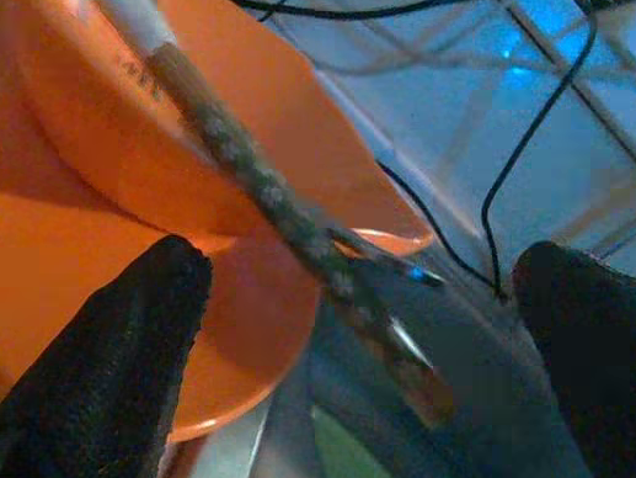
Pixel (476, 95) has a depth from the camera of 0.457 m.
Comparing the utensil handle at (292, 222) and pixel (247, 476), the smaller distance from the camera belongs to the utensil handle at (292, 222).
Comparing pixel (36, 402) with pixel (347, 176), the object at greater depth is pixel (347, 176).
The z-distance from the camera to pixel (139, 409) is 0.068 m.
